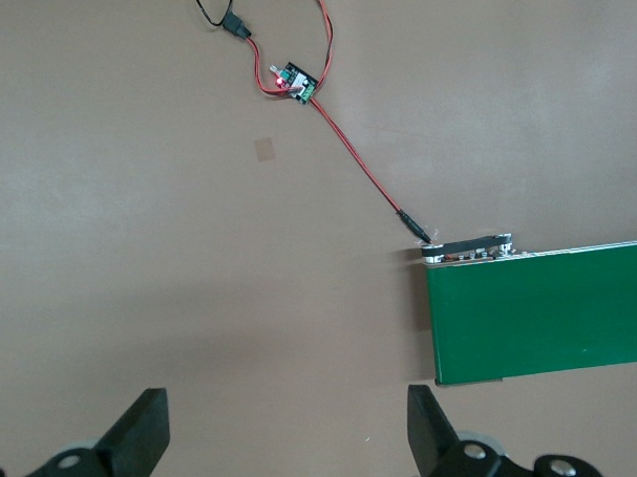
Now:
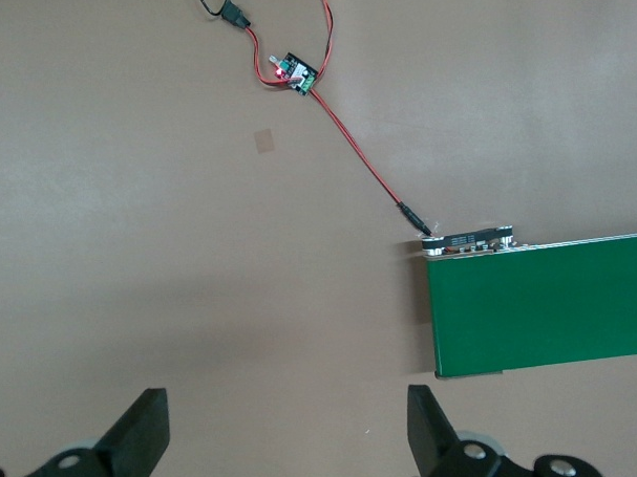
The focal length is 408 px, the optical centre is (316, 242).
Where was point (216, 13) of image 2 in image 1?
[218, 23]
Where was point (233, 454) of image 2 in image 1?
[233, 462]
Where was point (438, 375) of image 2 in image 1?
[438, 383]
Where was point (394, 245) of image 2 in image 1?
[393, 253]
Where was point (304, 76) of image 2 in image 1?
[305, 85]
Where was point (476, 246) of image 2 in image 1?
[476, 254]
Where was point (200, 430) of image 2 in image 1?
[200, 438]
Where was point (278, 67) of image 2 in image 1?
[279, 76]
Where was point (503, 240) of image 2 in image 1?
[502, 248]
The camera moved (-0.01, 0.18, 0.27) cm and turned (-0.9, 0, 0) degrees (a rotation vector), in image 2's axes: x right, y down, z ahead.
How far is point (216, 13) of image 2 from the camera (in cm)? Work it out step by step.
Same point in image 1: (218, 23)
Lens distortion: small
Without the rotation = (218, 23) rotated by (0.9, 0, 0) degrees = (217, 15)
Disparity in y = 15 - 13 = 2 px, too small to triangulate
Depth ≈ 52.9 cm
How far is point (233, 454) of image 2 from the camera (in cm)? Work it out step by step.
Same point in image 1: (233, 462)
Lens distortion: small
Without the rotation = (233, 462) rotated by (0.9, 0, 0) degrees = (234, 454)
Disparity in x = 234 - 233 = 1 px, too small to triangulate
Depth ≈ 59.2 cm
